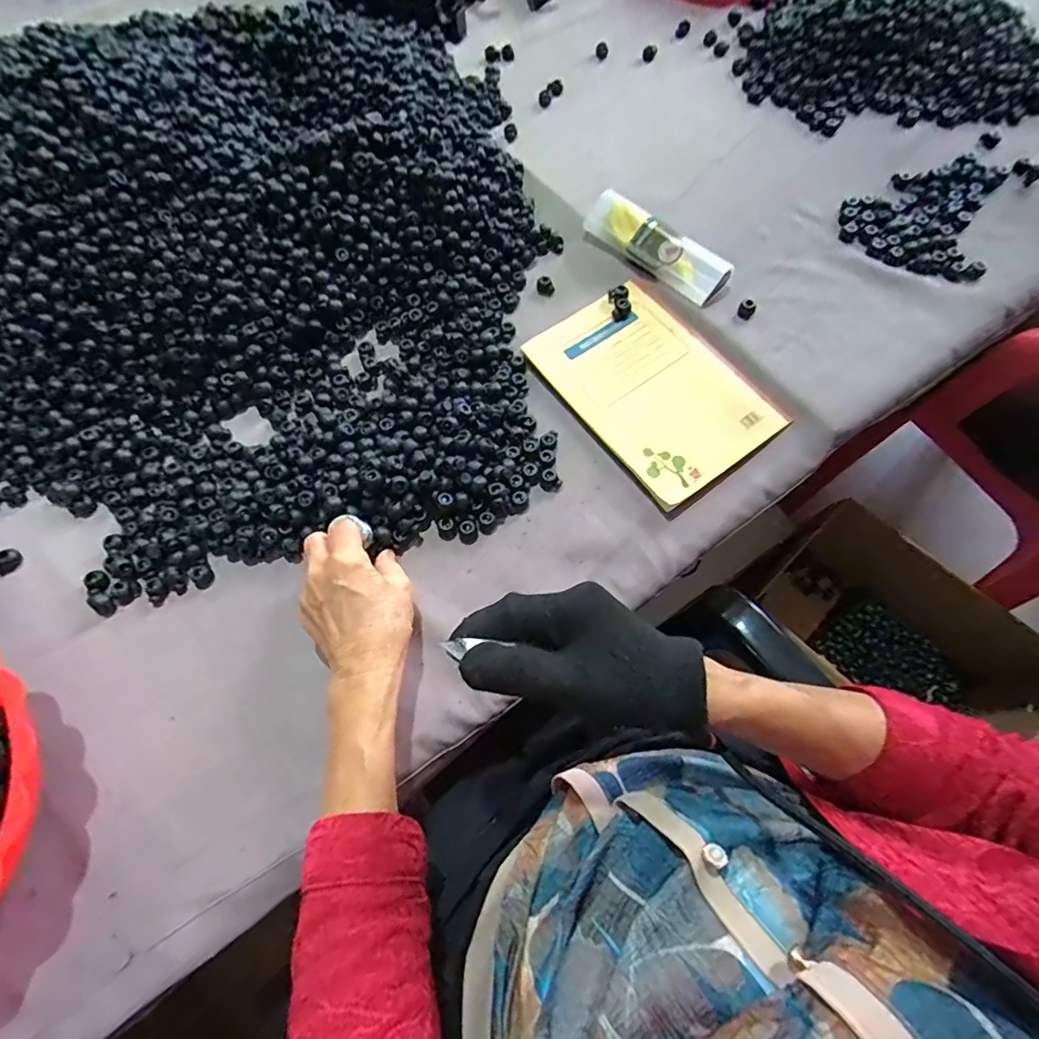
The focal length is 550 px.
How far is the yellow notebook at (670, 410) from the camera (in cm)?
48.2
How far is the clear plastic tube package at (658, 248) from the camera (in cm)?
52.7
